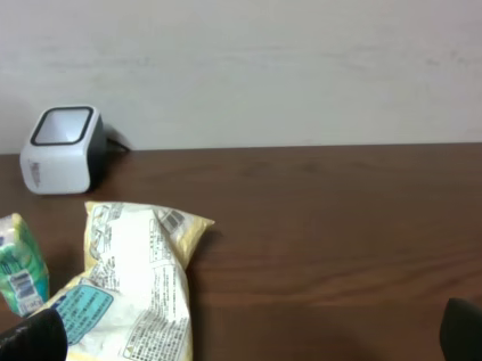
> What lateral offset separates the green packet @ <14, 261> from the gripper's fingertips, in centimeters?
From here, 18.0 centimeters left.
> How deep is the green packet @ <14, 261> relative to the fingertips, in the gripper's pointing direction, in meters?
Approximately 0.168 meters.
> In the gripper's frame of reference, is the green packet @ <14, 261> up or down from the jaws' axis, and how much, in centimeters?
It's 8.8 centimeters down.
